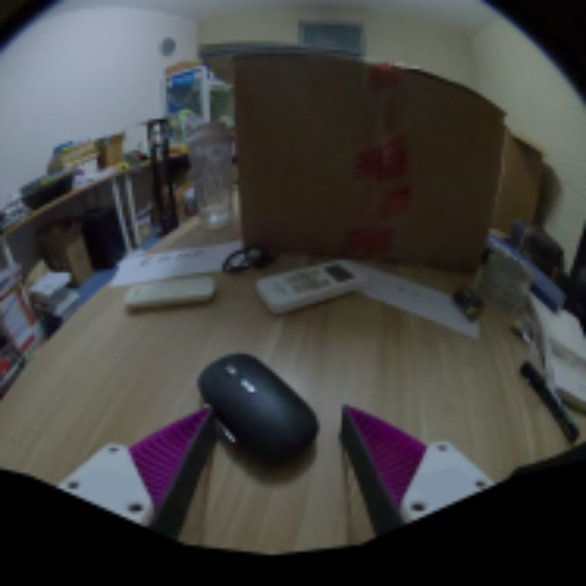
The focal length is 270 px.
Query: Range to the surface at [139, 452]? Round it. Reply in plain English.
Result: 9cm.
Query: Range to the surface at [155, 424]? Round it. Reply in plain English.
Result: 18cm.
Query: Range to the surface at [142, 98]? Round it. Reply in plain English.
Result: 215cm.
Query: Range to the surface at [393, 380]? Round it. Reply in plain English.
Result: 23cm.
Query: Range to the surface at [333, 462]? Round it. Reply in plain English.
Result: 16cm.
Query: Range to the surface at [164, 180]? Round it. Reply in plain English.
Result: 220cm.
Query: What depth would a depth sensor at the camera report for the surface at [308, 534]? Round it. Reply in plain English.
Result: About 12cm.
